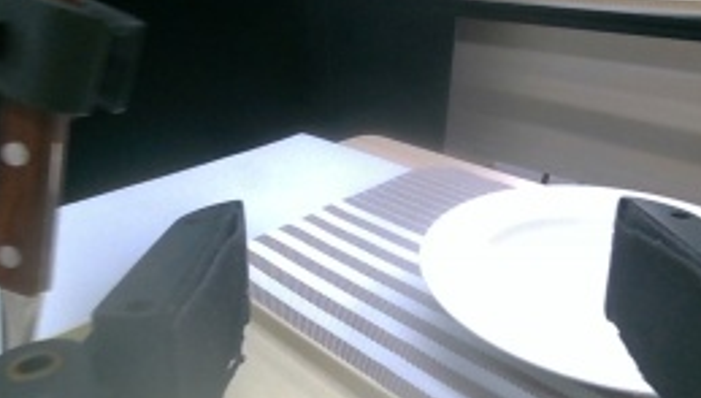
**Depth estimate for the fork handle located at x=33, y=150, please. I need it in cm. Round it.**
14 centimetres

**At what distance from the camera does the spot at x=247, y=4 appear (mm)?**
1475 millimetres

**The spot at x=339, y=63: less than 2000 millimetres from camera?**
Yes

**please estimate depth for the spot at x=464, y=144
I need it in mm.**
1804 millimetres

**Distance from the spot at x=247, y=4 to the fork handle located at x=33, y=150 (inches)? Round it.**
56 inches

